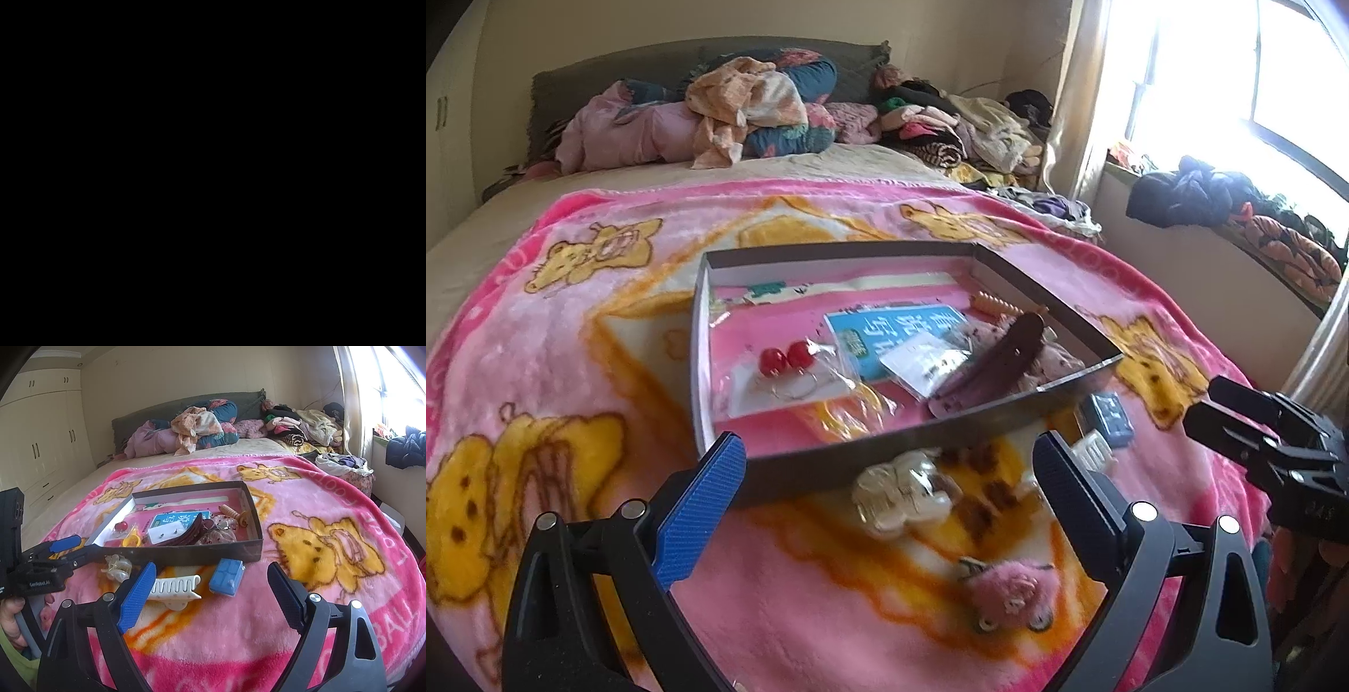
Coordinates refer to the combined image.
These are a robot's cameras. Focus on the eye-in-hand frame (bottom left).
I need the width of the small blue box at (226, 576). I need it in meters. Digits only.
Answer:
0.034
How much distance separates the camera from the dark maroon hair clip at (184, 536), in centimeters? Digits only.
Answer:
25.5
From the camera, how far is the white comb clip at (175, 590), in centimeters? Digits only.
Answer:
17.1
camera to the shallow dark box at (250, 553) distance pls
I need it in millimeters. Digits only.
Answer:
211
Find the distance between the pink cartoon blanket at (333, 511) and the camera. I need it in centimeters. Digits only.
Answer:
28.5
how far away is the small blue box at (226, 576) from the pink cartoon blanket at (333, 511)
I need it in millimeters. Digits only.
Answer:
282
